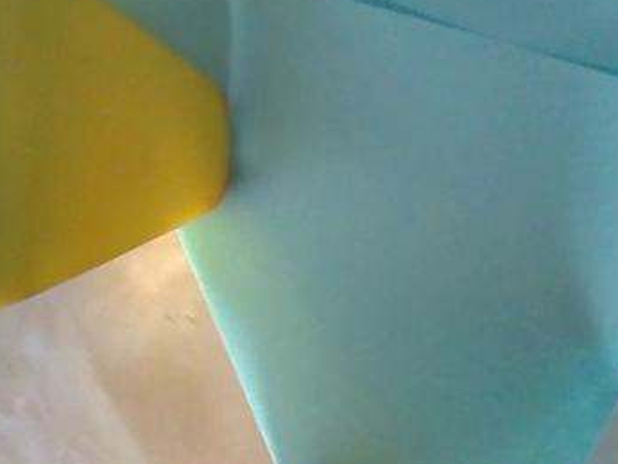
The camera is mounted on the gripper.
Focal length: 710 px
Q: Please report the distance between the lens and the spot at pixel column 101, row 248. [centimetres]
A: It's about 7 cm away.
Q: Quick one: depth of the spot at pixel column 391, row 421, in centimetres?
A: I'd estimate 8 cm.
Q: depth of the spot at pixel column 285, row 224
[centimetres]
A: Roughly 9 cm from the viewpoint.
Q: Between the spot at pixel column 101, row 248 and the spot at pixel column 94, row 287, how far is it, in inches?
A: They're about 2 in apart.
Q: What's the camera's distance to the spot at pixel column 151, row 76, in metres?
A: 0.08 m or so.
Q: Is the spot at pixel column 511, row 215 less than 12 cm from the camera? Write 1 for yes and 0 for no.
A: 1
